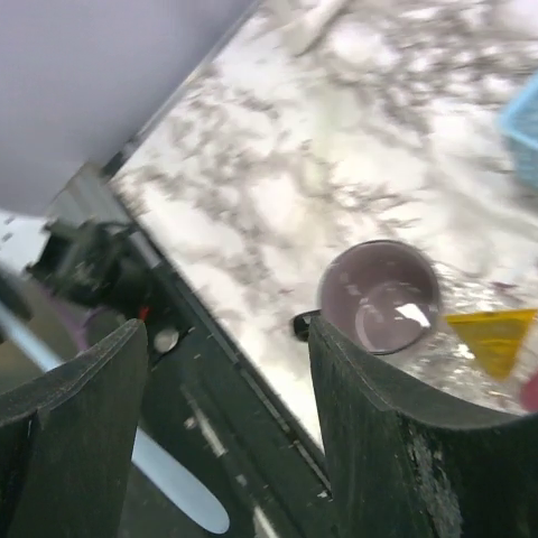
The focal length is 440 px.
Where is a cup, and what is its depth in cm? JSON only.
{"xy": [379, 290], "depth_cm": 40.1}
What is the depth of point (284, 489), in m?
0.40
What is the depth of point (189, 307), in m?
0.52
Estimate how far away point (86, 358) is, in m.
0.11
